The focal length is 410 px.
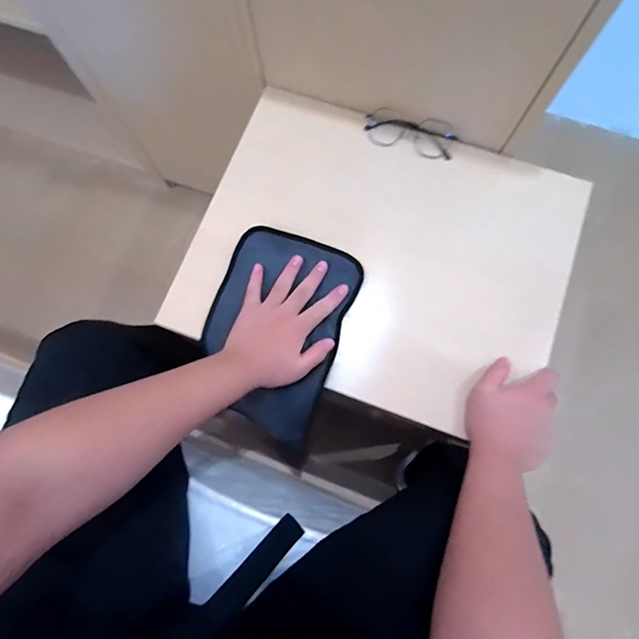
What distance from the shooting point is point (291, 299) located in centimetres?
53.0

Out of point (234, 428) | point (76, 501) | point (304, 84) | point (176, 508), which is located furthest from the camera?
point (234, 428)

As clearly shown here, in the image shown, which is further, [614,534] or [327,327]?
[614,534]

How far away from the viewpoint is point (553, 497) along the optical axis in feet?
3.755

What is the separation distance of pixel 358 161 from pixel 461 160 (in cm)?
14.9

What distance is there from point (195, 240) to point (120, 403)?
27.3 cm

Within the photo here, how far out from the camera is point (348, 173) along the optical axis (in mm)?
627

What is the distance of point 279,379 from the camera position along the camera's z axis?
0.492 m

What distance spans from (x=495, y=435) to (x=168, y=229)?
39.90 inches

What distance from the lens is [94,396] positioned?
374 mm

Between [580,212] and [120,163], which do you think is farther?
[120,163]

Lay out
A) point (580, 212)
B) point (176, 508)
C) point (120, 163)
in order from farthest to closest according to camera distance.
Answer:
point (120, 163) → point (580, 212) → point (176, 508)

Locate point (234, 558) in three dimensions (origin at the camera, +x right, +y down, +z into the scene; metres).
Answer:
(-0.103, 0.288, 0.494)

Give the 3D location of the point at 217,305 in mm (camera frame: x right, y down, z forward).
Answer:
(-135, -18, 542)

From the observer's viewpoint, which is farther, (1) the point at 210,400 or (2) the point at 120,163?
(2) the point at 120,163

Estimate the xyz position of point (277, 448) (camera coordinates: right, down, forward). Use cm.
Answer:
(-9.7, 29.4, 93.6)

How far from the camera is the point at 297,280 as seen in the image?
54.4 cm

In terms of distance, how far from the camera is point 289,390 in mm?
512

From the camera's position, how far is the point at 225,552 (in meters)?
0.499

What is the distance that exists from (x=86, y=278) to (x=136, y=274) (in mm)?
149

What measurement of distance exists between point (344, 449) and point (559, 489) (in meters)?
0.653

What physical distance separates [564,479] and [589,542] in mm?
158

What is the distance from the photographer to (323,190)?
0.633m
